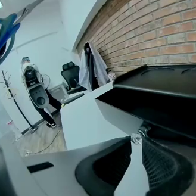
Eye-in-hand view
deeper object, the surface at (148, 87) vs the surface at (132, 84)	The surface at (132, 84).
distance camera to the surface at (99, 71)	1180mm.
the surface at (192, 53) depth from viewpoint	257mm.
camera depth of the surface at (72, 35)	1778mm.
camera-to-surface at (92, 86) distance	1284mm.
